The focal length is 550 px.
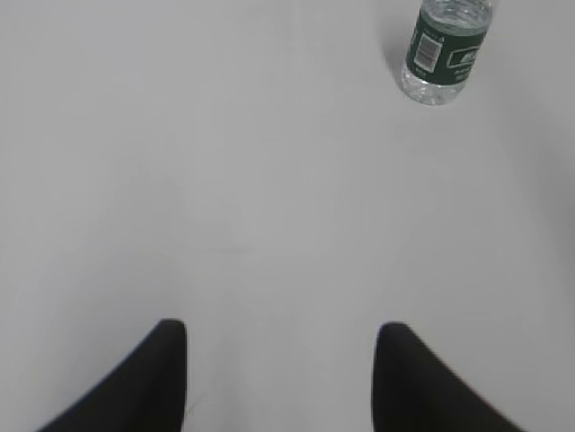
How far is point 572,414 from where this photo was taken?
1.127ft

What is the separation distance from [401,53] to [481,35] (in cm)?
11.0

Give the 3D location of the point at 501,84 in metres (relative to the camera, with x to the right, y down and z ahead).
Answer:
(0.205, -0.127, 0.537)

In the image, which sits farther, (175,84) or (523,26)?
(523,26)

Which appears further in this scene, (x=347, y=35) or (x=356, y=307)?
(x=347, y=35)

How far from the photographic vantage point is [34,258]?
1.288 feet

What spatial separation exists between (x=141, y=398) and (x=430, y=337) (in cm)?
31.1

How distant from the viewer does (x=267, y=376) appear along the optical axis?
34.9 cm

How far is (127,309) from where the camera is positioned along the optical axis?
0.372m

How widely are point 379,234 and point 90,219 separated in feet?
0.714

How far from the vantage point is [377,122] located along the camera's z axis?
1.629 ft

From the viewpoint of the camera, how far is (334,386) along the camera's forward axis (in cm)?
34.7

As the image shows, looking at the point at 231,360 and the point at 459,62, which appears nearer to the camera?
the point at 231,360

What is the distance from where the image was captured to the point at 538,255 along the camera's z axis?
0.415m

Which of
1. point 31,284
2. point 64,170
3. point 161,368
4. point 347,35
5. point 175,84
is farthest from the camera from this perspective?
point 347,35

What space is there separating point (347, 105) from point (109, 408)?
17.84 inches

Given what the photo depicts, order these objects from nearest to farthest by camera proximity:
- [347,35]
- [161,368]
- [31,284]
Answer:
[161,368], [31,284], [347,35]

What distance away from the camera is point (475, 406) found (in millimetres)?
87

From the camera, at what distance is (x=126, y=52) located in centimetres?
54.1

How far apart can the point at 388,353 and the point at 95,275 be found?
0.318 metres

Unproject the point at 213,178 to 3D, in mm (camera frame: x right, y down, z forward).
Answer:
(-60, -30, 447)

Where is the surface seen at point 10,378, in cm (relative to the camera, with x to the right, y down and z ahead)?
(-16.8, 9.9, 34.0)

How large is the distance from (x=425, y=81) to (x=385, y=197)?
12.5 cm
